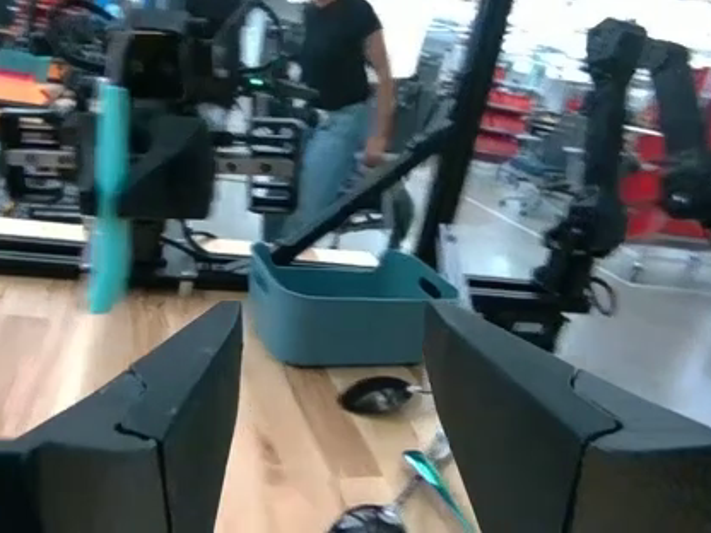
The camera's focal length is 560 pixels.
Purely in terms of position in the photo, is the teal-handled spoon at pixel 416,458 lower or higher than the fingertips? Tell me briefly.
In the photo, the teal-handled spoon at pixel 416,458 appears lower than the fingertips.

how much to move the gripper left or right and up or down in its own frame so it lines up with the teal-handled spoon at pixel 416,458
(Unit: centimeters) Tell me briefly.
Go 8.5 cm to the right and 25.1 cm down.

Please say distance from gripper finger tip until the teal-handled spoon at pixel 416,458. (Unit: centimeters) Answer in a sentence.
Right now, the teal-handled spoon at pixel 416,458 is 35.6 cm from the gripper tips.

